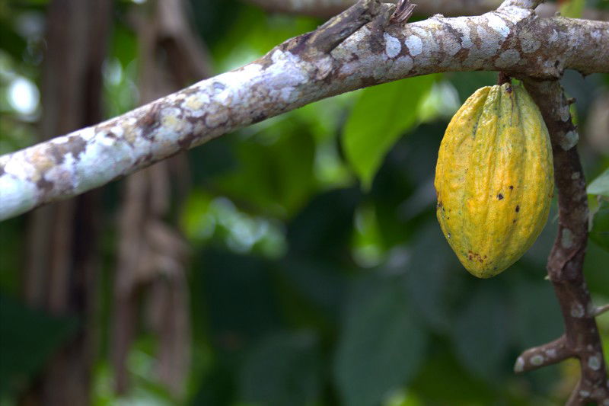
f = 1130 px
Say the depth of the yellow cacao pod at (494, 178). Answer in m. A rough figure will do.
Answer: About 0.80 metres.
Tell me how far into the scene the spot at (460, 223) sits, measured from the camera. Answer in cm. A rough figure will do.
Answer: About 81 centimetres.
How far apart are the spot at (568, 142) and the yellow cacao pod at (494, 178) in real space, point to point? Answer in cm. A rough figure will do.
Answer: About 7 centimetres.
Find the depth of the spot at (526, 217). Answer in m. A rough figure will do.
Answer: About 0.81 metres.
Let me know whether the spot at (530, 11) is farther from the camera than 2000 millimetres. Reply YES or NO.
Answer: NO.
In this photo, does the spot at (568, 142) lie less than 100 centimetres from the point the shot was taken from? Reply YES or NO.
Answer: YES.
